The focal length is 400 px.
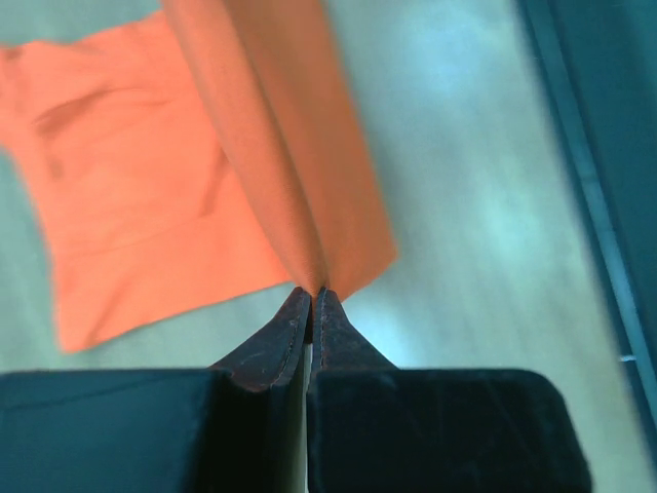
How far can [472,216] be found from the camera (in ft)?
0.919

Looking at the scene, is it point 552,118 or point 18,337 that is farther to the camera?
point 18,337

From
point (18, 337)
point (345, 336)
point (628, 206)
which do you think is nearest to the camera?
point (345, 336)

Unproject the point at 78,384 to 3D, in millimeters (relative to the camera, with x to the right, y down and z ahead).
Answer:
(-21, 11, 33)

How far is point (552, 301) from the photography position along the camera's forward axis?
0.279 m

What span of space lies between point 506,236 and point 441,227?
45mm

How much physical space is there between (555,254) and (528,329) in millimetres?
56

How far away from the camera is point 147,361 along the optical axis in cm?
32.9

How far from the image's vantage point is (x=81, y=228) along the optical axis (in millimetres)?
323

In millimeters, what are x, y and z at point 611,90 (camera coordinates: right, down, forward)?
(181, -104, 256)

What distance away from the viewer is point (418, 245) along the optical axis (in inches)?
11.32

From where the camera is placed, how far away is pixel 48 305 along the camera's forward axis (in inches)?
13.24

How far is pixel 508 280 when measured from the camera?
11.09 inches

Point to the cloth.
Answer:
[277,154]

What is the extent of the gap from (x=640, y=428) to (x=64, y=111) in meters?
0.487

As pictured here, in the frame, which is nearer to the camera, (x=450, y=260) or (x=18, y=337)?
(x=450, y=260)

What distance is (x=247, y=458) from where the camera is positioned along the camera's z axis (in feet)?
0.168

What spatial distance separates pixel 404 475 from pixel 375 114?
278 mm
